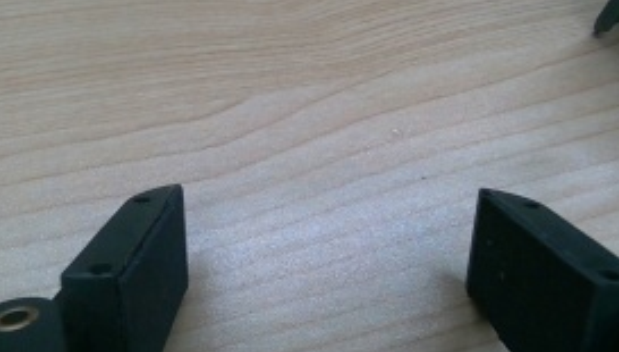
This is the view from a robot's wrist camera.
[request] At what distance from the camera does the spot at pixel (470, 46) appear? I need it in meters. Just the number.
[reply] 0.153
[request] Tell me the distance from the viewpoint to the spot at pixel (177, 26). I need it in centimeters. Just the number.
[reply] 15.0
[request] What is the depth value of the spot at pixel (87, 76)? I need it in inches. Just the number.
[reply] 5.5
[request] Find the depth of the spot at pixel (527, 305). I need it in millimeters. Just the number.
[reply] 79
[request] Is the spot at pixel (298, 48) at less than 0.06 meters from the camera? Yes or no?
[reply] no
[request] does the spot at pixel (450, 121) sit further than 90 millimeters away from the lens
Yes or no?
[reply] yes
